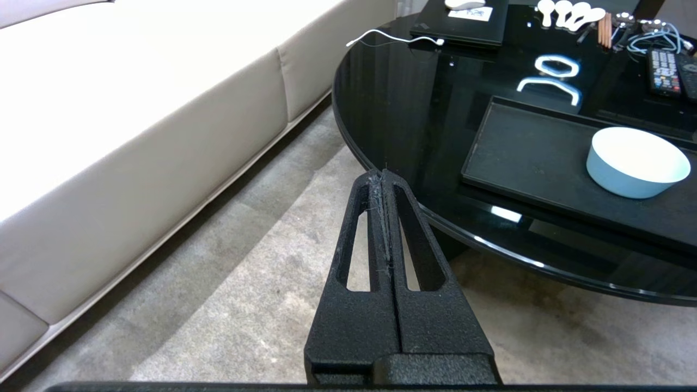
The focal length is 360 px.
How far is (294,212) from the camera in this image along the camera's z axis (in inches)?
43.39

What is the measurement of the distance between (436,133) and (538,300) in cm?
54.4

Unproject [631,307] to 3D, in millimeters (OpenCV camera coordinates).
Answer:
(698, 249, 860)

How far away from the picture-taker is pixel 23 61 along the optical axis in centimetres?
89.6

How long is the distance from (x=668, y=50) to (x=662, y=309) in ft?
2.04

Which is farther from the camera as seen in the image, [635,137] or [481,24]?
[481,24]

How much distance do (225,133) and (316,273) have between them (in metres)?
0.44

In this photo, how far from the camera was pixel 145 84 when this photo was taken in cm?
81.1

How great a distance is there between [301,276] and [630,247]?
697 mm

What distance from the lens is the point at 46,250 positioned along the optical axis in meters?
0.64

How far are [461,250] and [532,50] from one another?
53.4cm

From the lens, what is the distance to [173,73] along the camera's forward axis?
0.84 m

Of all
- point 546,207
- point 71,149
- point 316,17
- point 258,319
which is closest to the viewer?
point 546,207

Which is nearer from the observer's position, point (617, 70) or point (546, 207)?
point (546, 207)

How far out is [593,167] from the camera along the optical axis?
0.51 metres

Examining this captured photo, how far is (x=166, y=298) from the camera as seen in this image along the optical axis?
2.912 feet

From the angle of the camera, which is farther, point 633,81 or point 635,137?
point 633,81

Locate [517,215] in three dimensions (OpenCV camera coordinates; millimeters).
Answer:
(231, 14, 481)

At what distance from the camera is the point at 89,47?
95.3 centimetres

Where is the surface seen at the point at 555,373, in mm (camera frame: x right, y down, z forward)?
(446, 360, 754)

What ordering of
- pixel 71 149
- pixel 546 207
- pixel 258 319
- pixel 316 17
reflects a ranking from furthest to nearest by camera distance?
pixel 316 17 > pixel 258 319 > pixel 71 149 > pixel 546 207

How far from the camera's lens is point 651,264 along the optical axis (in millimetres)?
425

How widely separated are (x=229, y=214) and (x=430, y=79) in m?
0.70
